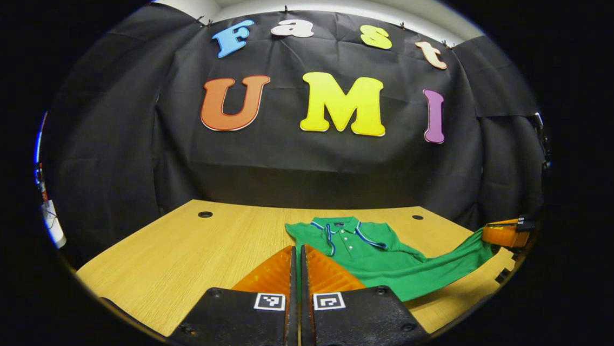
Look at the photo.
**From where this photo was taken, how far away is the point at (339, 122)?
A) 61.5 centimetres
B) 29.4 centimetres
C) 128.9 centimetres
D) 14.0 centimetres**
A

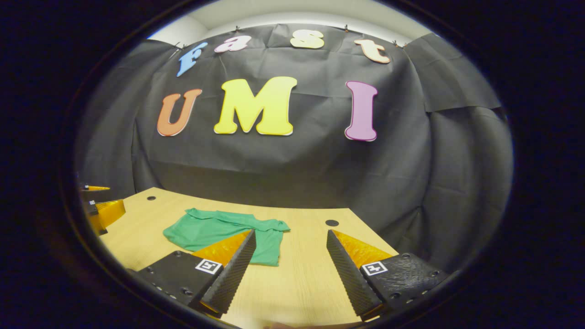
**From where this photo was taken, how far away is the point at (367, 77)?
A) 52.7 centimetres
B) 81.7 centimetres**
A

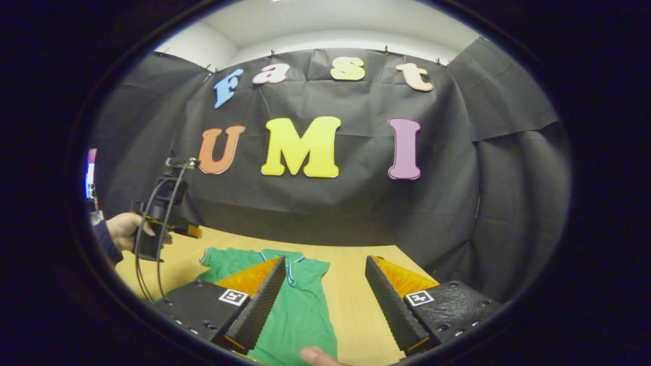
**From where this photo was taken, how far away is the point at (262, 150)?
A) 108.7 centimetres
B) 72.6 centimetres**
B

